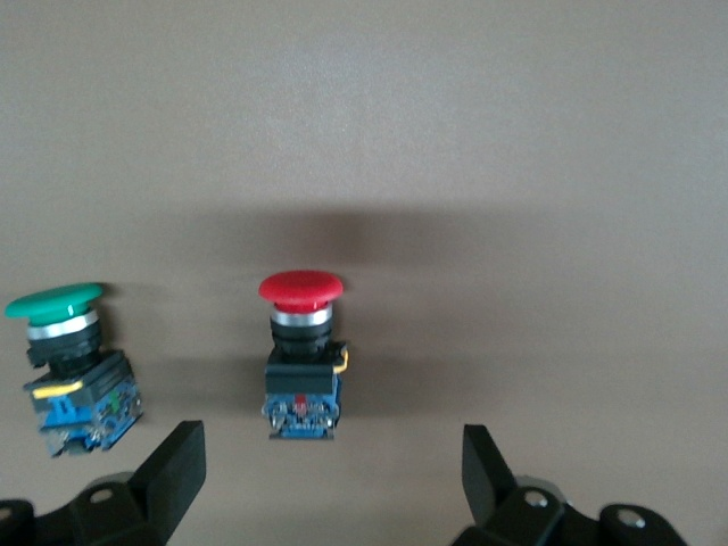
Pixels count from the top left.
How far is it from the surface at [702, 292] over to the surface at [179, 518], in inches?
Around 10.1 inches.
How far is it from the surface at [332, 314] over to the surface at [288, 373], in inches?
Around 1.6 inches.
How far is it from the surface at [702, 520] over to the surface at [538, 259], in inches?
Around 7.6 inches.
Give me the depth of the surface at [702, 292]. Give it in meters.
0.227 meters, roughly.
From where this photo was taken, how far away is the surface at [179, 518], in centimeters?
13.0 centimeters from the camera.
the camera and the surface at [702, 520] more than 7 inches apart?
Yes.
